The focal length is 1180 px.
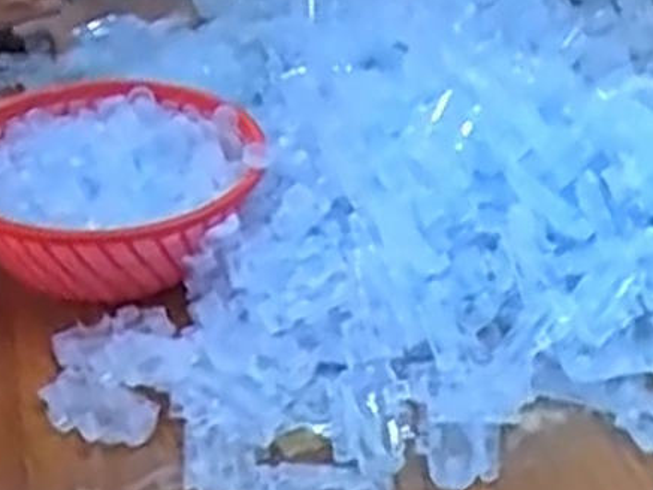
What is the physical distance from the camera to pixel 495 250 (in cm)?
72.6

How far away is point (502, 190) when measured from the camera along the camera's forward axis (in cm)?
74.4

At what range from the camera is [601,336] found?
68.4cm

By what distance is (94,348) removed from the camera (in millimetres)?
699

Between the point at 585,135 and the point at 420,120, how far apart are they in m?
0.110

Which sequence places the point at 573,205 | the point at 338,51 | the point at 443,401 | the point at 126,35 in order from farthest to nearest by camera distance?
the point at 126,35
the point at 338,51
the point at 573,205
the point at 443,401

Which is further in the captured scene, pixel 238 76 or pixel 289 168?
pixel 238 76

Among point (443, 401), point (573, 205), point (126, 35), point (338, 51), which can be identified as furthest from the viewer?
point (126, 35)

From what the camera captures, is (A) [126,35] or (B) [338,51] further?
(A) [126,35]

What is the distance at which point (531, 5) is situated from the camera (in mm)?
1045

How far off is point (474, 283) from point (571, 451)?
0.119 m

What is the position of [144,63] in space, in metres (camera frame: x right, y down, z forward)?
(-0.144, -0.144, 0.933)

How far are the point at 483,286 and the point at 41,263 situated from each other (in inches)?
10.30

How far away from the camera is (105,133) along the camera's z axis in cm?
79.0

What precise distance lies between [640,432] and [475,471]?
103mm

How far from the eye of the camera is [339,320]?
27.04 inches

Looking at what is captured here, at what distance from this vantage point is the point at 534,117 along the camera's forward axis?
781 millimetres

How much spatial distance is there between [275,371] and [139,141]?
211 millimetres

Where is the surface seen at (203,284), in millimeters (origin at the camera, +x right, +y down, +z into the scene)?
(-75, 24, 736)

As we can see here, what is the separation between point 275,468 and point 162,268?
0.540 ft

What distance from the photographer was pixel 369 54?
89.7 centimetres

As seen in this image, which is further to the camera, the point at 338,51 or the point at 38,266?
the point at 338,51

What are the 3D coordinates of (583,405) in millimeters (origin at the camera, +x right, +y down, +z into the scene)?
(150, 93, 691)
